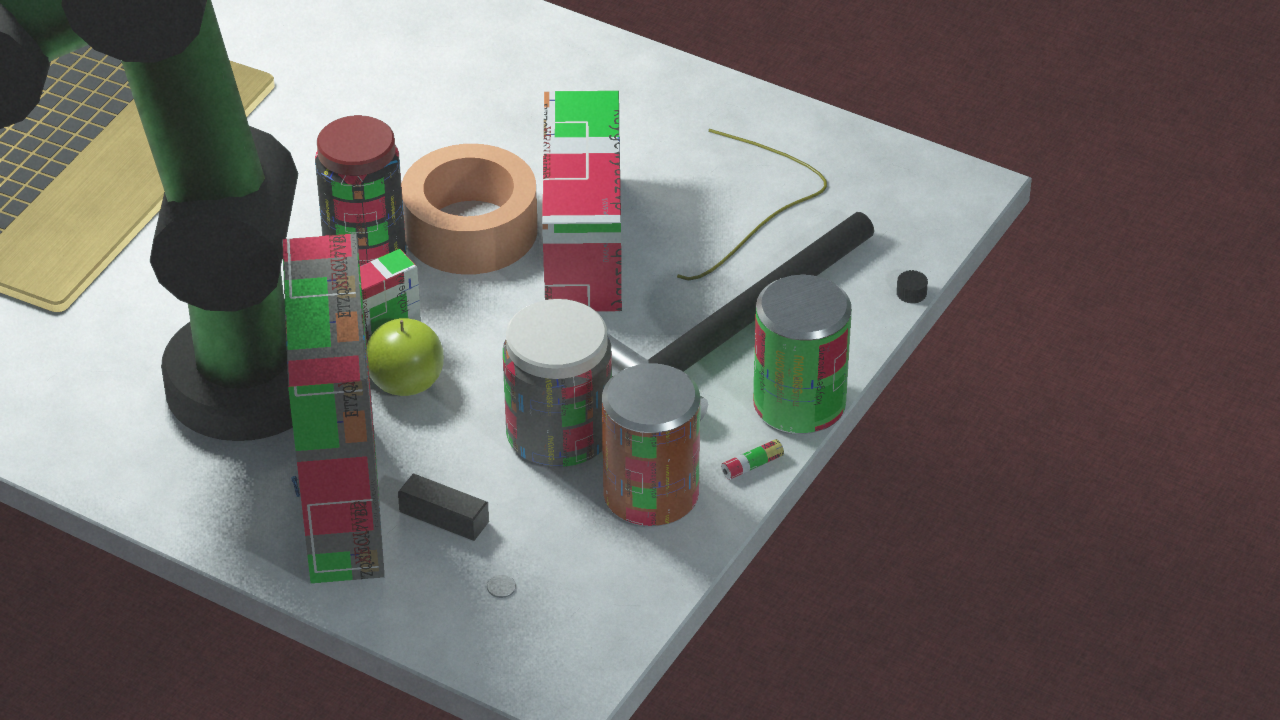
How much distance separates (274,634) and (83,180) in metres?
0.89

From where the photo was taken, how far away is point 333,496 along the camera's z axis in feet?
7.40

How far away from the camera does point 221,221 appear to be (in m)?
2.28

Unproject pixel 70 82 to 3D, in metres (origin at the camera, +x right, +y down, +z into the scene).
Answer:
(-0.506, -0.247, 2.737)

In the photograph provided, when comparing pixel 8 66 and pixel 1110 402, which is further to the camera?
pixel 1110 402

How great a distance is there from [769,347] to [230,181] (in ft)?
1.42

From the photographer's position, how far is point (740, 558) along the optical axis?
234.7cm

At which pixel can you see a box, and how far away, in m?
(582, 198), 2.490 m

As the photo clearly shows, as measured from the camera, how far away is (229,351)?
2394 mm

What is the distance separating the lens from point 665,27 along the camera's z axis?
4194 mm

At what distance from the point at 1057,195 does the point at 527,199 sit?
1511mm

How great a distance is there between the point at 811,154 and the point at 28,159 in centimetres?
67.8

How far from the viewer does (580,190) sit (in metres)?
2.50

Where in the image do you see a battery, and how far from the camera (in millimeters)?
(752, 459), 2394 millimeters

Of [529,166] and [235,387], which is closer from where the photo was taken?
[235,387]

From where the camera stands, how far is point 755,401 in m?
2.44

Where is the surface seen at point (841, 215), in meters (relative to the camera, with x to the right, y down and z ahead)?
(0.172, -0.123, 2.623)

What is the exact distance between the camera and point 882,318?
252.9cm
